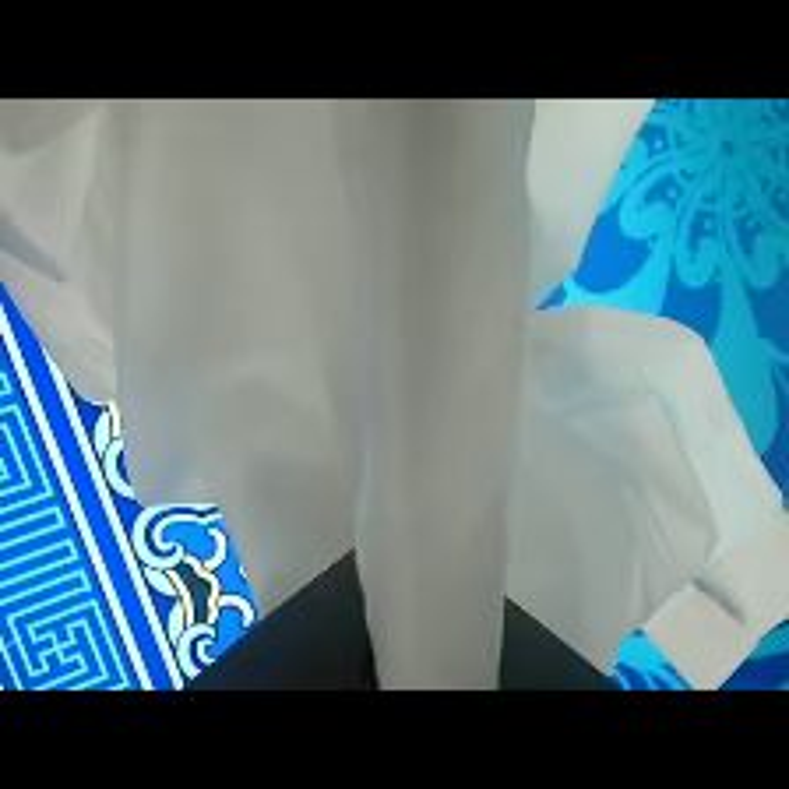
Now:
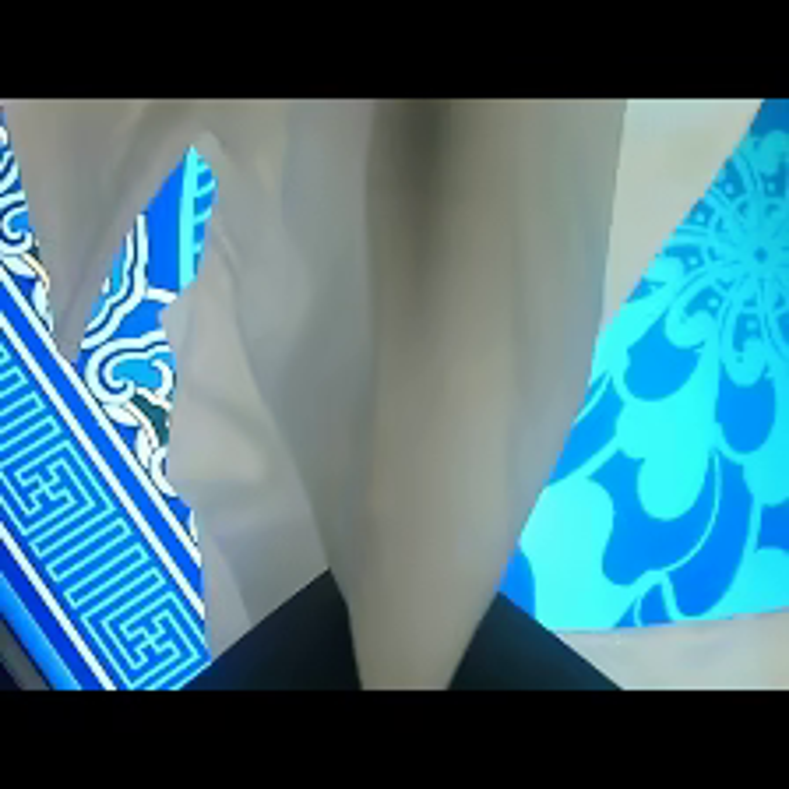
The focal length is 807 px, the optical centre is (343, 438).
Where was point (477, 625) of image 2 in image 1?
on the gripper
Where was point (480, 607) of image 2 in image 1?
on the gripper
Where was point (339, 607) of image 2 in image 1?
on the gripper
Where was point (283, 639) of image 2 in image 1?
on the gripper
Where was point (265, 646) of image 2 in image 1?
on the gripper
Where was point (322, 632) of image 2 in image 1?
on the gripper
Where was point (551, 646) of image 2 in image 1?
on the gripper
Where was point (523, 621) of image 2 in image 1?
on the gripper
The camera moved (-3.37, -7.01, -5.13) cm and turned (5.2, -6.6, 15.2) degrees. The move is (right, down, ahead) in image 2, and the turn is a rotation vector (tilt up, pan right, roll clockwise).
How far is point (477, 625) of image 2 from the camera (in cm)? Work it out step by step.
In image 1: it moves with the camera, so can't triangulate
Depth by eye ≈ 12.6 cm
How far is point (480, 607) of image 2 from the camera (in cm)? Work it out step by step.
In image 1: it moves with the camera, so can't triangulate
Depth by eye ≈ 13.2 cm
